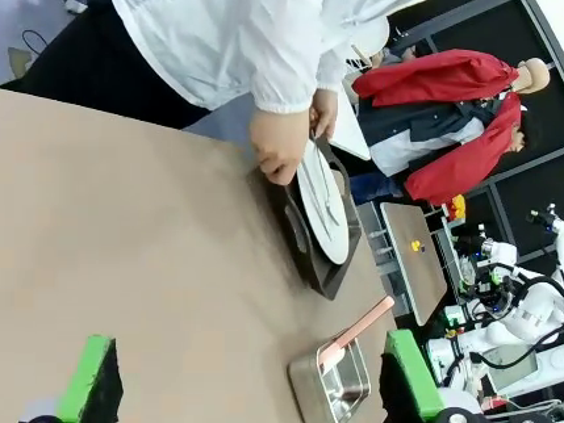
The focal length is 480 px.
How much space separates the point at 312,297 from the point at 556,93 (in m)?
4.136

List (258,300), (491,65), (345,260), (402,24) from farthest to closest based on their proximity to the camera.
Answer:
1. (402,24)
2. (491,65)
3. (345,260)
4. (258,300)

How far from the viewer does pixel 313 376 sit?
63.8 centimetres

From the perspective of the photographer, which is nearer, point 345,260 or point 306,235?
point 306,235

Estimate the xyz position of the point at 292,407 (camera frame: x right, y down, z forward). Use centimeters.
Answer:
(1.8, 27.9, 64.2)

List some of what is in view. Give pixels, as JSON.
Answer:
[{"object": "small steel pan", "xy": [331, 384]}]

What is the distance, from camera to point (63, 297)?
0.380m

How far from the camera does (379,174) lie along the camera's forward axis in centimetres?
220.5

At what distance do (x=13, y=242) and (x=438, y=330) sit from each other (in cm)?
213.6

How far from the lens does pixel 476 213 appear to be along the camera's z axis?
426.0cm

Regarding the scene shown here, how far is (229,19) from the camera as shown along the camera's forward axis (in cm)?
58.5

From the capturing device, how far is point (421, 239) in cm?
251.5

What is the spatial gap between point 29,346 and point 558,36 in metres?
4.730

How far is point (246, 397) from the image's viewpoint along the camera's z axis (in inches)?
22.05

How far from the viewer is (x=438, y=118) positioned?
194.1 cm

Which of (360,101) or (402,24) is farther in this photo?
(402,24)

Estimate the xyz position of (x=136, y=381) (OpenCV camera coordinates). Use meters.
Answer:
(-0.136, 0.162, 0.417)

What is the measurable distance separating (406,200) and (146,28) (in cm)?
209.8
